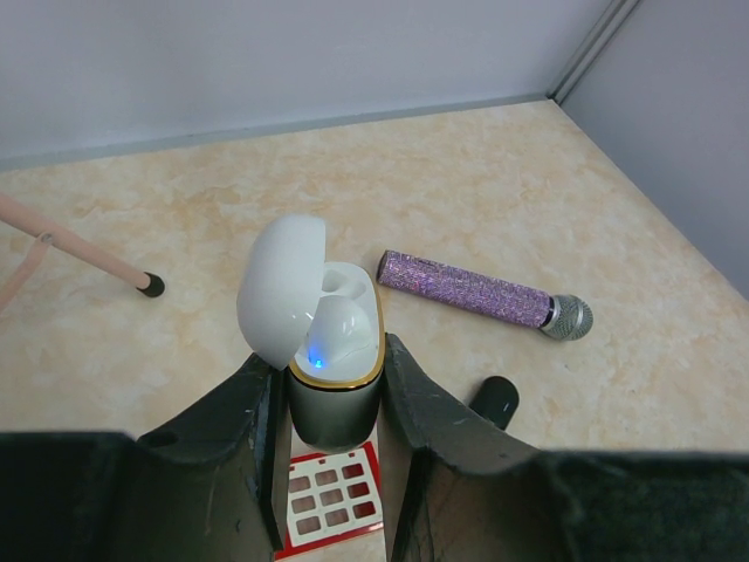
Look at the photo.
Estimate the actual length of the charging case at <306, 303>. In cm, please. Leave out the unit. 5.3
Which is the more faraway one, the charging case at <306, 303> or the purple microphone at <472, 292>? purple microphone
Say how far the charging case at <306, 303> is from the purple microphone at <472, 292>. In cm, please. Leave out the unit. 44.4
